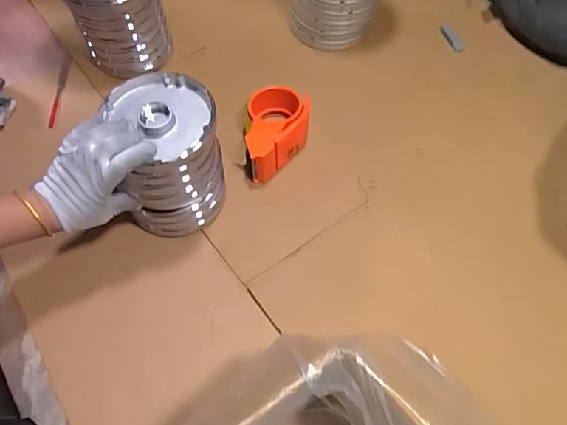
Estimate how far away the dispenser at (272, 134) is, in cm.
66.2
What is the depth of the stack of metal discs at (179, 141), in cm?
57.8
